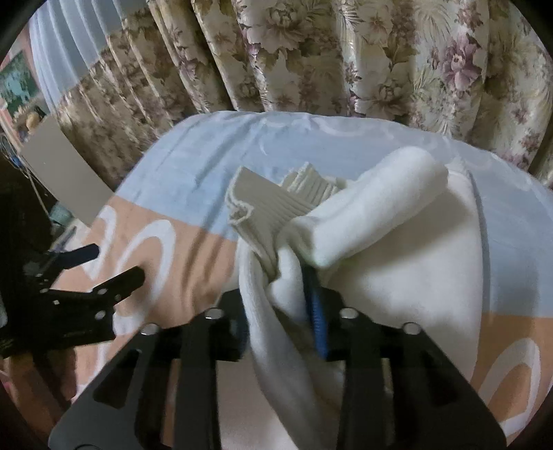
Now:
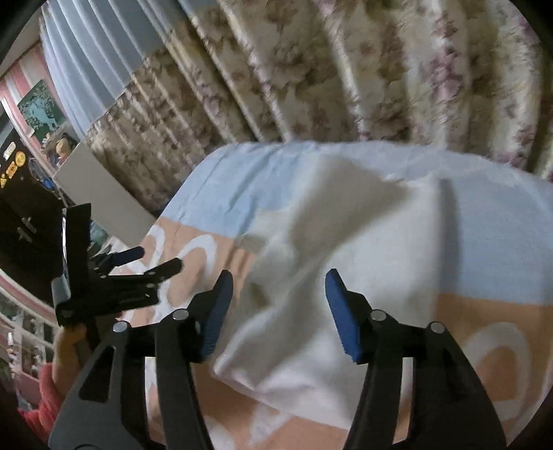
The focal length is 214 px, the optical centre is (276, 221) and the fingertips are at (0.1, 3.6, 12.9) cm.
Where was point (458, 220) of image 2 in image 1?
[483, 220]
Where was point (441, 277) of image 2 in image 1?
[483, 290]
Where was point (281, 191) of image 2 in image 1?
[264, 168]
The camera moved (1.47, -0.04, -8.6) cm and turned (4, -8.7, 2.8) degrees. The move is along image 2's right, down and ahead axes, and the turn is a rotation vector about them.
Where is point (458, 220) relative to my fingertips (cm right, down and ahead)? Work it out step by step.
Match in image 1: (483, 220)
Lens distortion: too large to triangulate
Depth by eye ≈ 19.7 cm
Right of the camera ≈ 23.0 cm
Down from the camera ≈ -0.1 cm
Offset = (right, down, depth) - fingertips = (23.0, -0.1, 19.7) - (0.1, 3.6, 12.9) = (22.9, -3.7, 6.8) cm
Between the fingers? no
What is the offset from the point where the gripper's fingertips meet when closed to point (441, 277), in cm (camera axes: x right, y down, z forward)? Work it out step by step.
Match in image 1: (483, 290)
Lens distortion: too large to triangulate
Depth by eye ≈ 17.5 cm
Right of the camera ≈ 18.0 cm
Down from the camera ≈ 6.1 cm
Offset = (right, down, depth) - fingertips = (18.0, 6.1, 17.5) - (0.1, 3.6, 12.9) = (17.9, 2.5, 4.6) cm
Between the fingers? no
